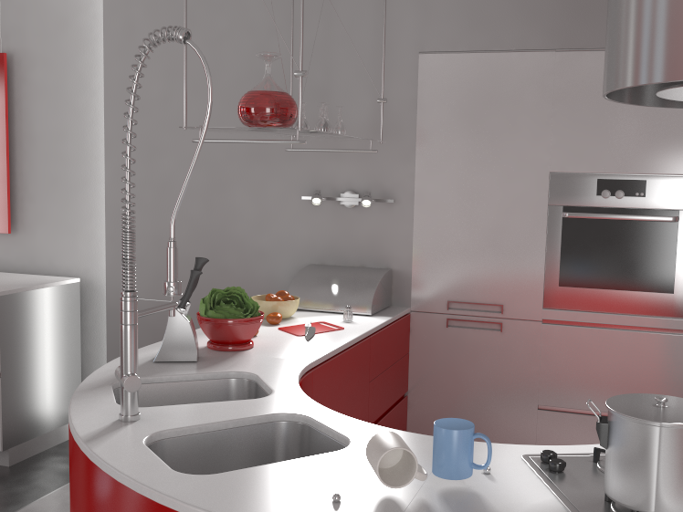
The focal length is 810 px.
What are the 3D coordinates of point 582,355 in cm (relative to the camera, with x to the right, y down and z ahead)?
(105, 43, 348)

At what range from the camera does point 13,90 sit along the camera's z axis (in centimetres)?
464

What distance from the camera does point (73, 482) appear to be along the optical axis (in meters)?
1.91

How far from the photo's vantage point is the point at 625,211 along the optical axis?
3.37 metres

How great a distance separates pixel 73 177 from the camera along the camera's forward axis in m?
4.55

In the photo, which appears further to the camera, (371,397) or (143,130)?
(143,130)

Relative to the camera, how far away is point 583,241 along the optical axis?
3.44 m

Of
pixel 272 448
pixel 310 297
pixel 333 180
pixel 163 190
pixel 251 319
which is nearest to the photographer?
pixel 272 448

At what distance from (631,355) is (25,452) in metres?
3.00

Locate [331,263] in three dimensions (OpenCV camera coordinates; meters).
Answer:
(-0.04, 0.03, 3.84)

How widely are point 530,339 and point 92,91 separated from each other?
268 centimetres

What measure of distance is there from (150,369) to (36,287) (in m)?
1.98

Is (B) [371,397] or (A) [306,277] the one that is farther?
(A) [306,277]

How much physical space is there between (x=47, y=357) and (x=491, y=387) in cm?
231

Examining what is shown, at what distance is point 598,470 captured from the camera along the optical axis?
1646mm

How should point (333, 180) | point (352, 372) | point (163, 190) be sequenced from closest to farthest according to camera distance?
point (352, 372)
point (333, 180)
point (163, 190)

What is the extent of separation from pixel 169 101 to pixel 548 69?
185cm

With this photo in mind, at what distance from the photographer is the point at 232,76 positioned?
394 centimetres

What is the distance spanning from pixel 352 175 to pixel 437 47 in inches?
27.3

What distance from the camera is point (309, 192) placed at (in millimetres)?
3852

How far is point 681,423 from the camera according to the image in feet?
4.32

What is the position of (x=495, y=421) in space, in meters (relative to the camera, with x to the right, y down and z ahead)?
(0.70, 0.75, 3.64)

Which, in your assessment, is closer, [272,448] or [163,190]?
[272,448]
